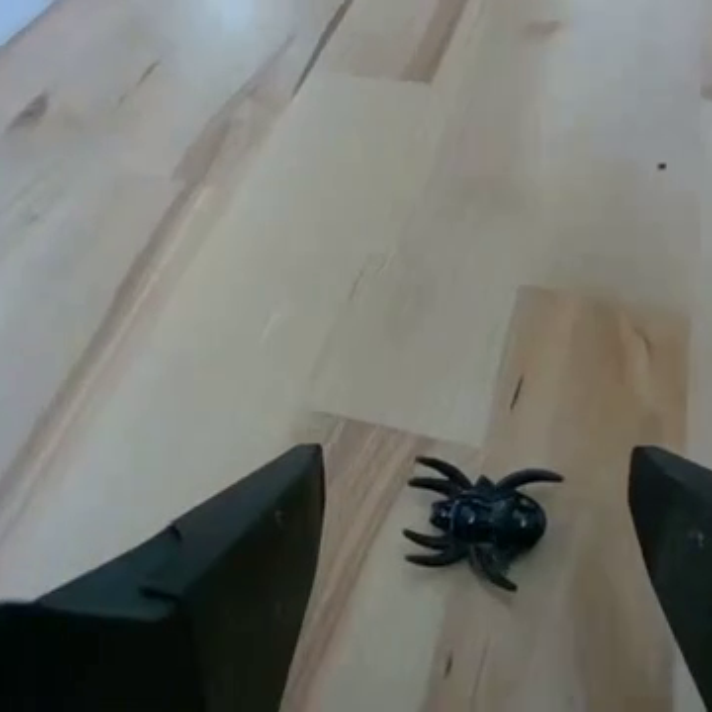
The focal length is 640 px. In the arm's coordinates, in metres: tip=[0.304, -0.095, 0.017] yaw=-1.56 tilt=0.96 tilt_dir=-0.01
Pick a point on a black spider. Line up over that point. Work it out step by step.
Black spider: pixel (491, 521)
Going straight down, the gripper lands at: (469, 522)
Error right in the image ≈ 0.005 m
Error up in the image ≈ 0.000 m
Image right, in the arm's axes = (cos(yaw), sin(yaw)) = (cos(-1.56), sin(-1.56)) = (0.011, -1.000)
Image up, in the arm's axes = (-sin(yaw), cos(yaw)) = (1.000, 0.011)
Move = error right × image right + error up × image up = 0.005 × (0.011, -1.000) + 0.000 × (1.000, 0.011) = (0.000, -0.005) m
Goal = tip + move = (0.304, -0.095) + (0.000, -0.005) = (0.304, -0.100) m
Distance to move = √(0.000² + (-0.005)²) = 0.005 m
Lined up to begin with (within 0.02 m)? 0.005 < 0.02, so yes
